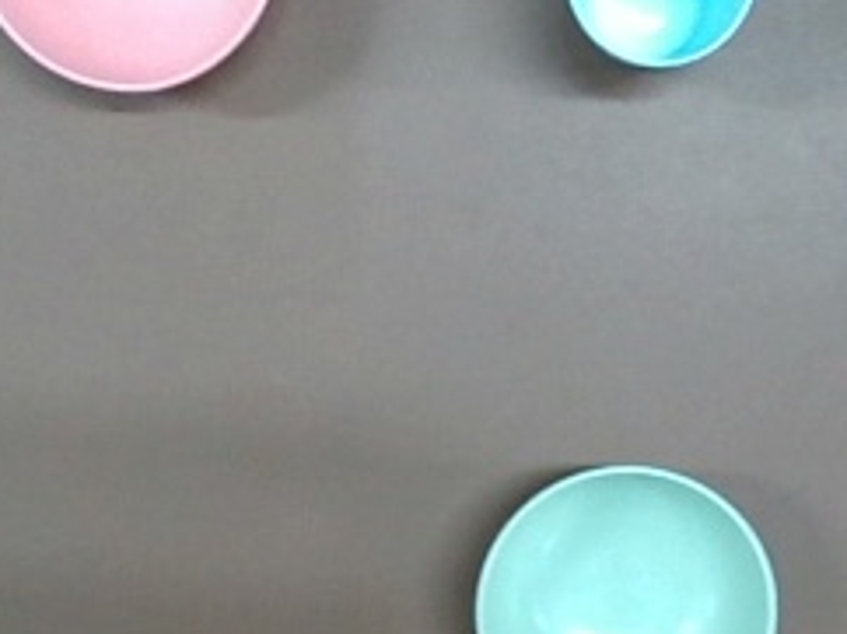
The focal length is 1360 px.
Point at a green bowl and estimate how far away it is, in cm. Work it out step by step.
Pixel: (628, 597)
Opposite edges: (477, 611), (775, 611)
Apparent size = 775 - 477 = 298 px
Real size ≈ 13.9 cm
Depth = focal length * real size / apparent size = 1360 * 13.9 / 298 = 63.4 cm
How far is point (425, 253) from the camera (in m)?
0.633
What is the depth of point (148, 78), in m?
0.598
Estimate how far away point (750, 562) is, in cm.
63.3
